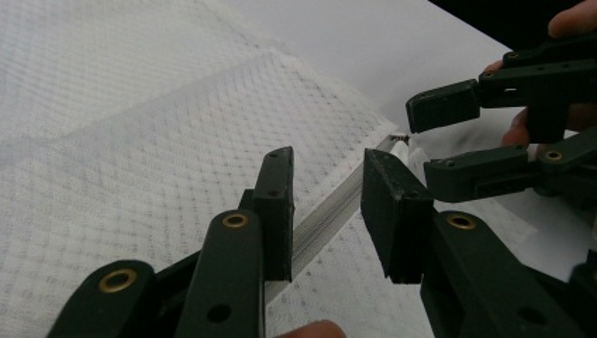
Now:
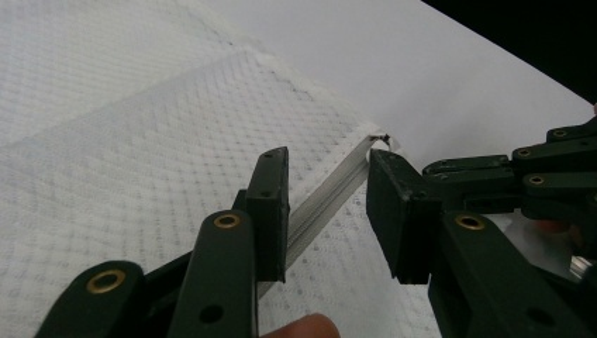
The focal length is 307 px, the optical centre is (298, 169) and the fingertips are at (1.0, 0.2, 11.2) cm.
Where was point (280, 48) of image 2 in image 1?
[303, 49]
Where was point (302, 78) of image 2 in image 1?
[324, 76]
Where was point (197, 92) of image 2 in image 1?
[218, 95]
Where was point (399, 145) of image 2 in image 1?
[417, 145]
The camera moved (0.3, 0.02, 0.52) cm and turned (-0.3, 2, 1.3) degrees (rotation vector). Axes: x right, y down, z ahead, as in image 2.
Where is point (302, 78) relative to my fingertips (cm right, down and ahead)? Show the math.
Match in image 1: (324, 76)
Lens distortion: small
Corrected for the turn = (324, 76) rotated by (0.3, -2, -1.3) degrees = (311, 74)
Disparity in x = 311 - 302 = 9 px, too small to triangulate
Depth ~ 20.9 cm
Right of the camera = (x - centre x) * depth / focal length = (302 - 298) * 20.9 / 307 = 0.3 cm
Down from the camera = (y - centre y) * depth / focal length = (78 - 169) * 20.9 / 307 = -6.2 cm
From the fingertips = (right, down, depth) - fingertips = (0.3, -6.2, 20.9) - (1.0, 0.2, 11.2) = (-0.7, -6.4, 9.7) cm
Between the fingers? no
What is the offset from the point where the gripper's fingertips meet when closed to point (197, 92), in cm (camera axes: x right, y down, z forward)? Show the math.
Match in image 1: (218, 95)
Lens distortion: small
Corrected for the turn = (218, 95) rotated by (0.3, -2, -1.3) degrees = (205, 95)
Disparity in x = 205 - 197 = 8 px, too small to triangulate
Depth ~ 17.8 cm
Right of the camera = (x - centre x) * depth / focal length = (197 - 298) * 17.8 / 307 = -5.9 cm
Down from the camera = (y - centre y) * depth / focal length = (92 - 169) * 17.8 / 307 = -4.5 cm
From the fingertips = (right, down, depth) - fingertips = (-5.9, -4.5, 17.8) - (1.0, 0.2, 11.2) = (-6.9, -4.7, 6.6) cm
Between the fingers? no
